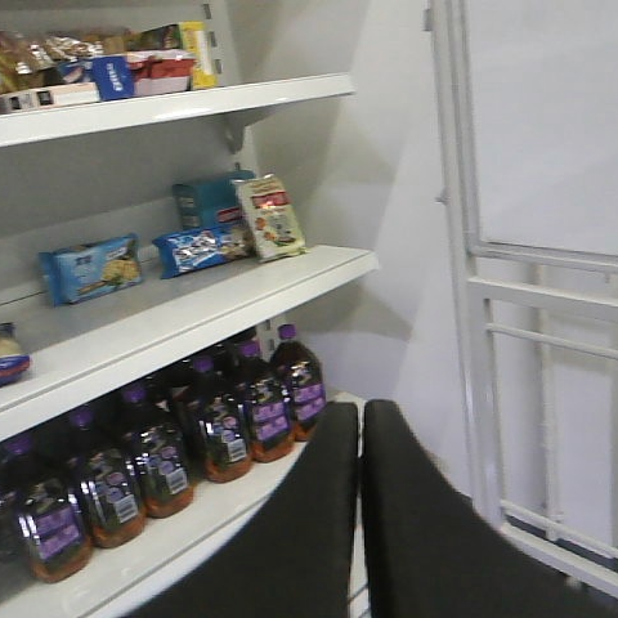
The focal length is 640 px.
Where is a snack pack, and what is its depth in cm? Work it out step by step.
Position in the image: (262, 196)
Edge pixels: (257, 178), (284, 256)
Apparent size = √((284 - 257)² + (256 - 178)²) = 83 px
Physical size ≈ 15.6 cm
Depth = focal length · physical size / apparent size = 640 · 15.6 / 83 = 120.3 cm
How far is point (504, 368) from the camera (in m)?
1.117
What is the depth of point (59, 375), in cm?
75.4
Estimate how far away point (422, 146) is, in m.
1.179
